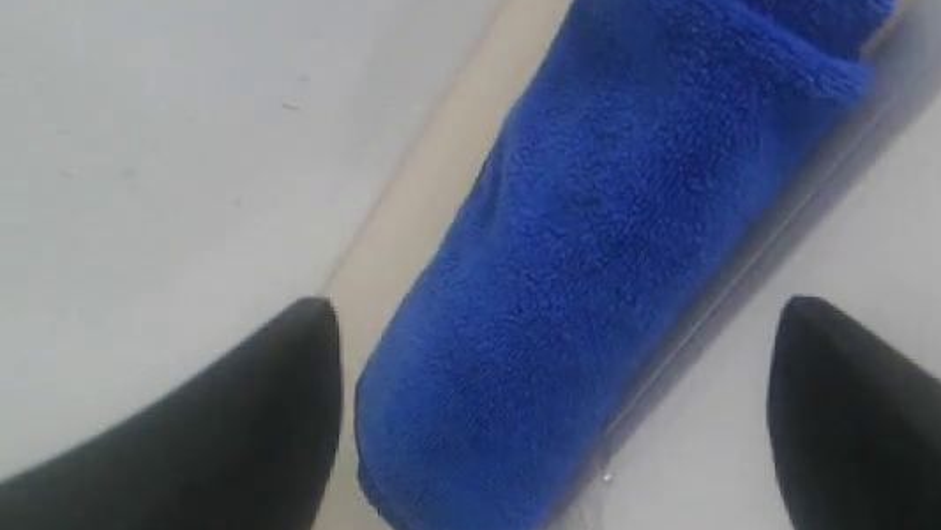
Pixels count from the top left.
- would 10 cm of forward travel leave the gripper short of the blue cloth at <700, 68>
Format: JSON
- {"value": false}
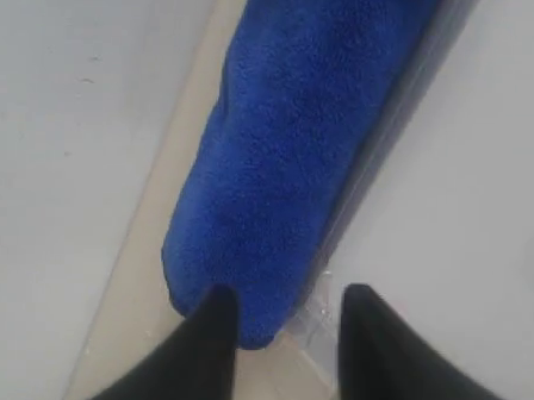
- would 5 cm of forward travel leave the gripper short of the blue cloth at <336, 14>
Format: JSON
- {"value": true}
